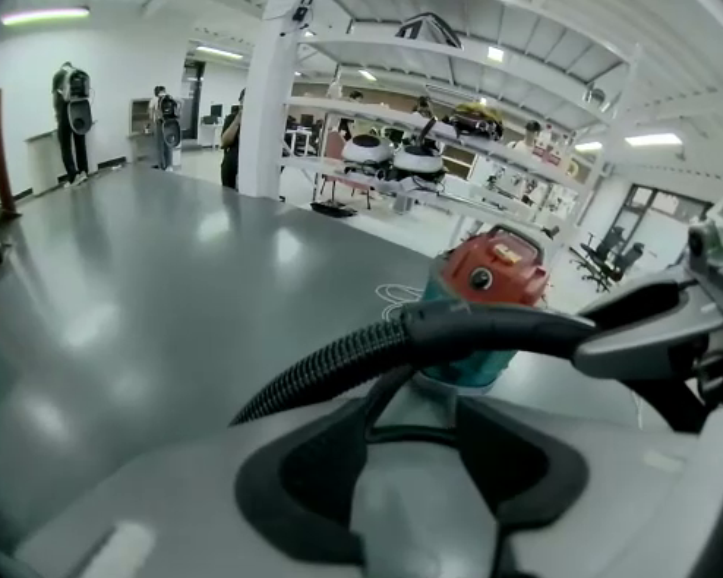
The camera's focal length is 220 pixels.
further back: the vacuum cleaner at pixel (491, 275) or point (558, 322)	The vacuum cleaner at pixel (491, 275).
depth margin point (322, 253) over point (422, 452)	646 millimeters.
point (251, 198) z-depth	1558 millimeters.
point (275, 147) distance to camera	1419 millimeters.
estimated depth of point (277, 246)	1069 millimeters.
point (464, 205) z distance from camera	1076 millimeters.
